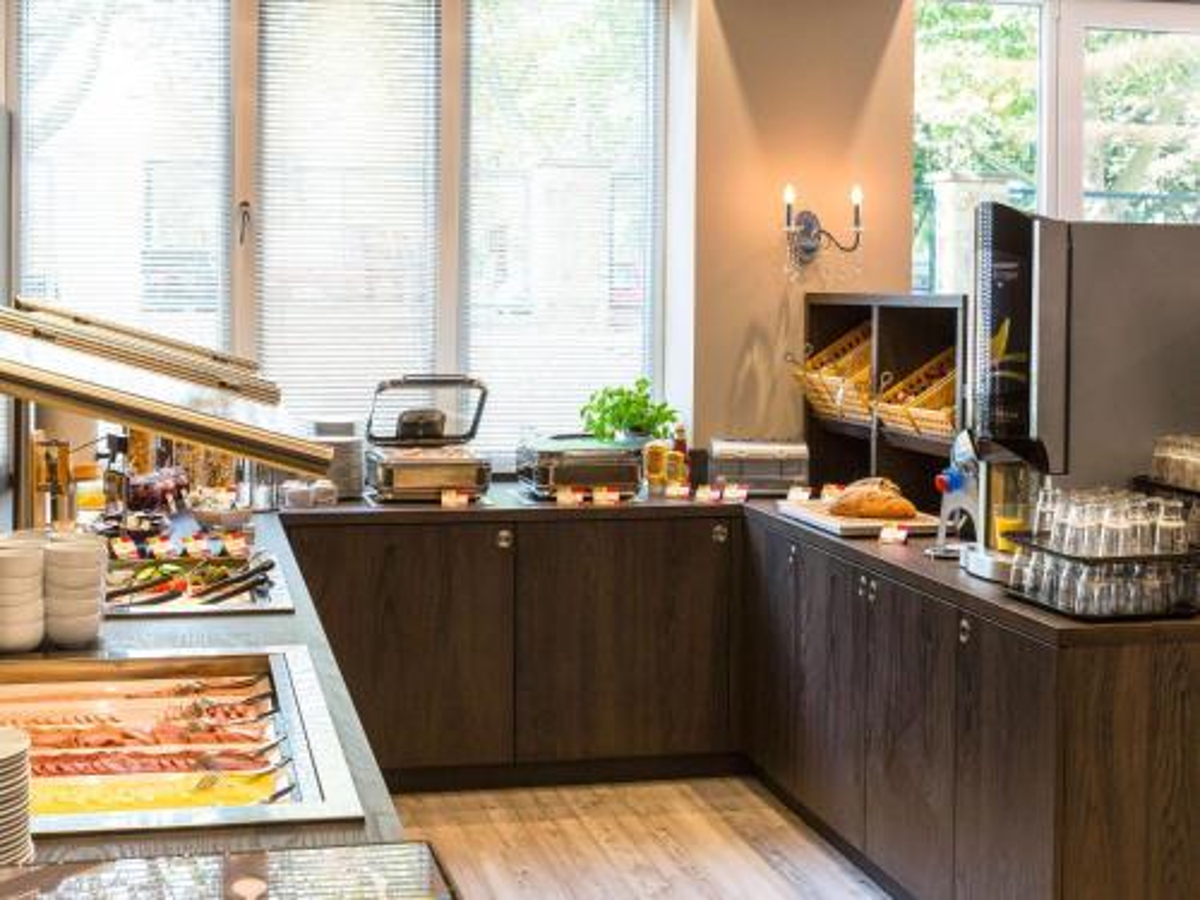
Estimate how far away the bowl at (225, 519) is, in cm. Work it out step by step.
Edges: (192, 515), (252, 515)
Actual span ≈ 15.5 cm
Apparent span = 252 − 192 = 60 px
Focal length ≈ 1810 px
Depth = focal length × actual span ÷ apparent span = 1810 × 15.5 ÷ 60 = 467.6 cm
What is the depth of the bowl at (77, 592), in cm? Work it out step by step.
Edges: (44, 591), (104, 592)
Actual span ≈ 9.9 cm
Apparent span = √((104 − 44)² + (592 − 591)²) = 60 px
Depth = focal length × actual span ÷ apparent span = 1810 × 9.9 ÷ 60 = 298.6 cm
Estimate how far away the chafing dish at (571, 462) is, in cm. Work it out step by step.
Edges: (516, 468), (642, 464)
Actual span ≈ 39.7 cm
Apparent span = √((642 − 516)² + (468 − 464)²) = 126 px
Depth = focal length × actual span ÷ apparent span = 1810 × 39.7 ÷ 126 = 570.3 cm
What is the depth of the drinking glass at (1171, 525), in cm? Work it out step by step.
Edges: (1172, 499), (1172, 554)
Actual span ≈ 11.0 cm
Apparent span = 554 − 499 = 55 px
Depth = focal length × actual span ÷ apparent span = 1810 × 11.0 ÷ 55 = 362.0 cm
